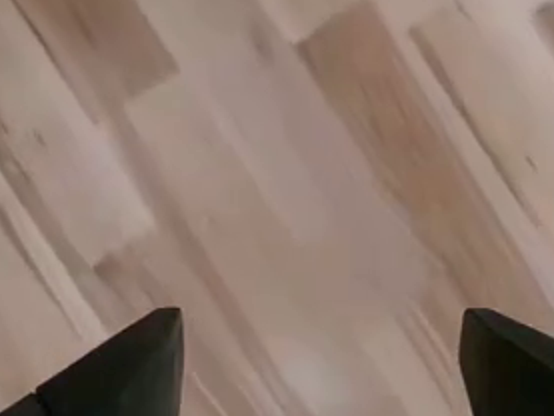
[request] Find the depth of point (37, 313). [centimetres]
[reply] The camera is separated from point (37, 313) by 27.5 centimetres.
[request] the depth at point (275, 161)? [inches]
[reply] Looking through the camera, point (275, 161) is about 10.8 inches away.
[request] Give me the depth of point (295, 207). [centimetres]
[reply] From the lens, point (295, 207) is about 27.4 centimetres away.
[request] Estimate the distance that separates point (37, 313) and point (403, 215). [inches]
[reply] The estimated distance from point (403, 215) to point (37, 313) is 6.4 inches.
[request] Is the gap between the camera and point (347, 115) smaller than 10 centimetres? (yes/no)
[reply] No.
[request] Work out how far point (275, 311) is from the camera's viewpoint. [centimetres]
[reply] Seen from the camera, point (275, 311) lies at a depth of 27.4 centimetres.
